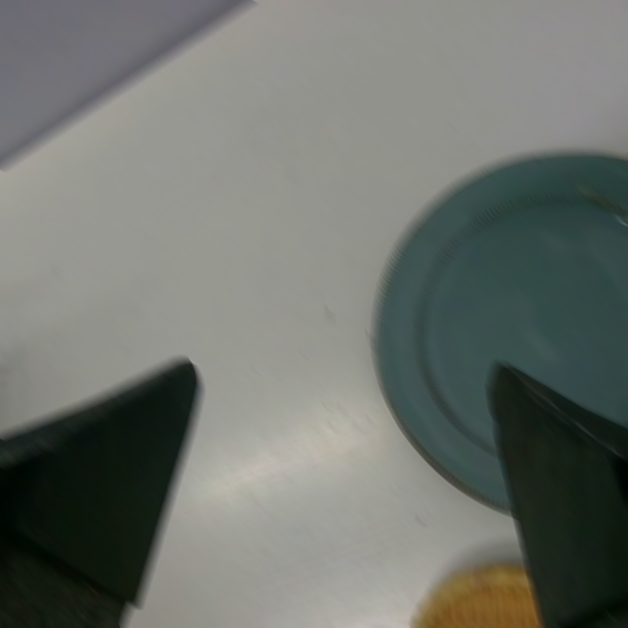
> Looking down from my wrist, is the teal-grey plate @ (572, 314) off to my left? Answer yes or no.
no
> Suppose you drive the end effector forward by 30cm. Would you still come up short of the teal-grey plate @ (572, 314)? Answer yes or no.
no
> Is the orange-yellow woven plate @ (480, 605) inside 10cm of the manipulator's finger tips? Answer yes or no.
no
